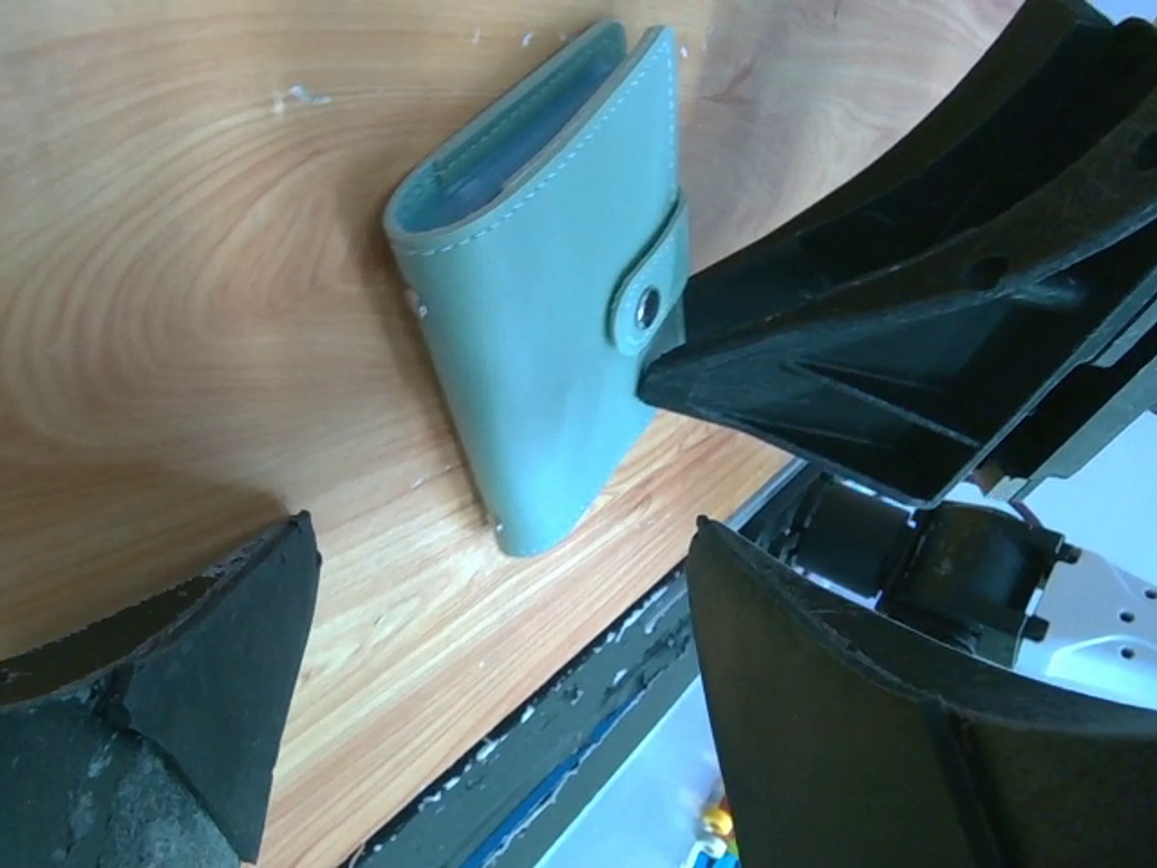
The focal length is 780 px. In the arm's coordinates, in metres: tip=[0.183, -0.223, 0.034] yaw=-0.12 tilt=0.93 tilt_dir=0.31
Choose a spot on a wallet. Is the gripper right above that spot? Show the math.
Wallet: pixel (539, 226)
Spot straight below the gripper: (387, 473)
Gap right in the image ≈ 0.021 m
Gap up in the image ≈ 0.052 m
Image right, in the arm's axes = (cos(yaw), sin(yaw)) = (cos(-0.12), sin(-0.12)) = (0.993, -0.120)
Image up, in the arm's axes = (-sin(yaw), cos(yaw)) = (0.120, 0.993)
Move = gap right × image right + gap up × image up = 0.021 × (0.993, -0.120) + 0.052 × (0.120, 0.993) = (0.027, 0.049) m
New position = tip + move = (0.183, -0.223) + (0.027, 0.049) = (0.210, -0.174) m
Distance to move = √(0.027² + 0.049²) = 0.056 m
Lined up (within 0.02 m)? 0.056 ≥ 0.02, so no
